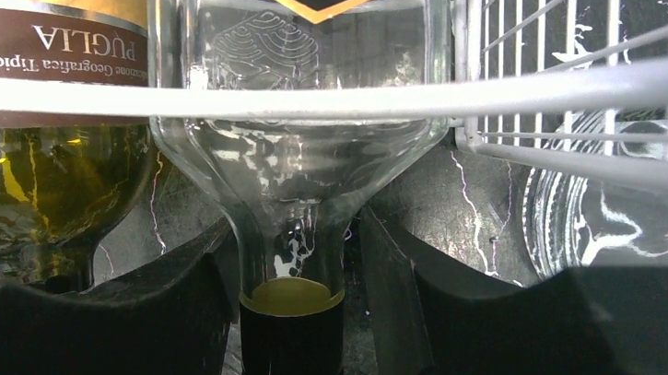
Input: Should the end effector go left or right so it's aligned with the bottle seen at [34, 12]?
Output: left
